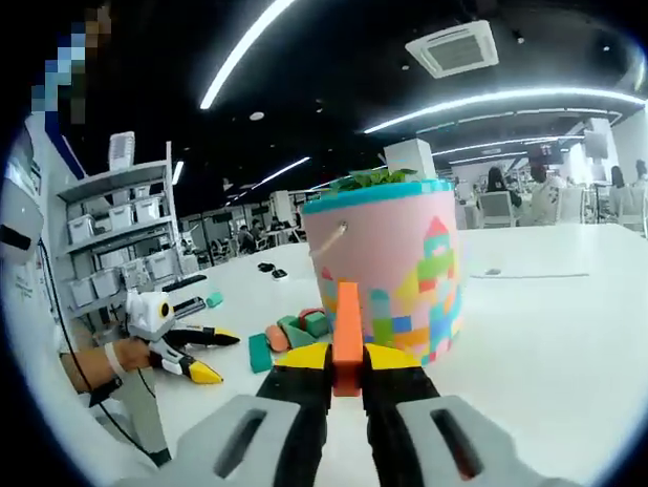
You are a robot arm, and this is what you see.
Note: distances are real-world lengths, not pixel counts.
- straight-line distance the spot at pixel <306, 261> to the spot at pixel <413, 378>: 88 cm
- viewer distance to the spot at pixel <306, 261>: 94 cm
- the spot at pixel <321, 348> range from camera: 10 cm
- the spot at pixel <413, 378> distance from viewpoint: 7 cm
- the spot at pixel <521, 294> compared to the spot at pixel <347, 252>, nearer: the spot at pixel <347, 252>
- measured depth of the spot at pixel <481, 360>: 17 cm
- the spot at pixel <463, 244> to the spot at pixel <321, 348> straight line: 74 cm
